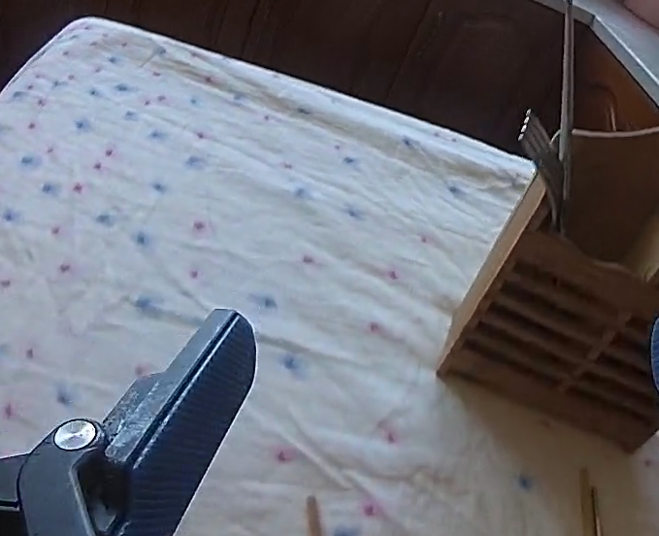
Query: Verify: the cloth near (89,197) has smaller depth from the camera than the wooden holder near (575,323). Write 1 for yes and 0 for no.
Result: 0
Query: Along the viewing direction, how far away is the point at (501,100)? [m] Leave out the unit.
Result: 1.325
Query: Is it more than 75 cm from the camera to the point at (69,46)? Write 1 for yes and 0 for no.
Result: 0
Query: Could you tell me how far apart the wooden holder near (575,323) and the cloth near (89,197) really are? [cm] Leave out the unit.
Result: 28.9
